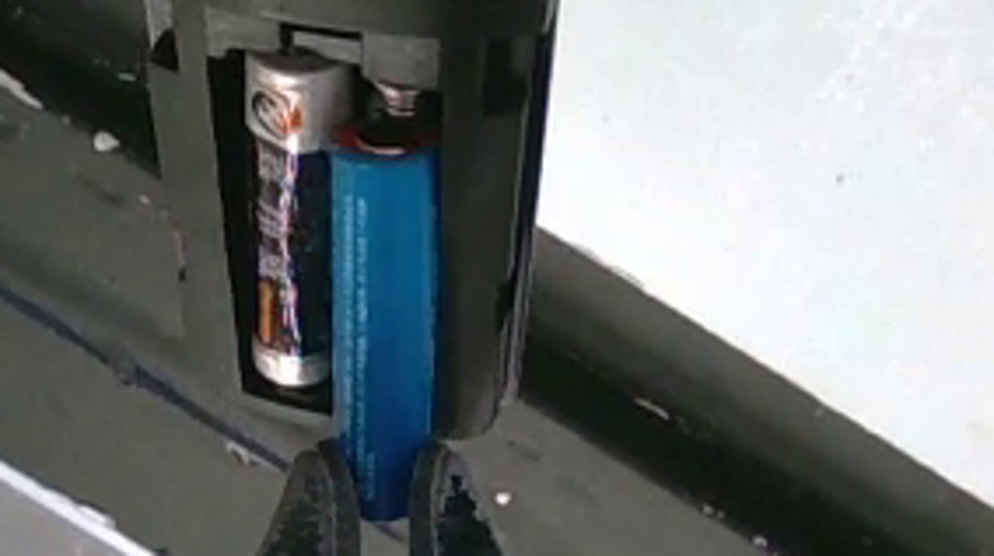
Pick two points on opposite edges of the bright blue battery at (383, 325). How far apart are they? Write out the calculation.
True span ~ 1.0 cm
Edges: (334, 325), (435, 325)
Span in pixels = 435 - 334 = 101 px
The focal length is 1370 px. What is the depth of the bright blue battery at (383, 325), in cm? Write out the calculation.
Depth = focal length * true span / span in pixels = 1370 * 1.0 / 101 = 13.6 cm
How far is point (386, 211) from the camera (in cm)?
12.9
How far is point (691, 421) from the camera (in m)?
0.322
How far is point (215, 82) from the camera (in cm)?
12.7
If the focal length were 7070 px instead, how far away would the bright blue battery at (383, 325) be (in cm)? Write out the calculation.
Depth = focal length * true span / span in pixels = 7070 * 1.0 / 101 = 70.0 cm
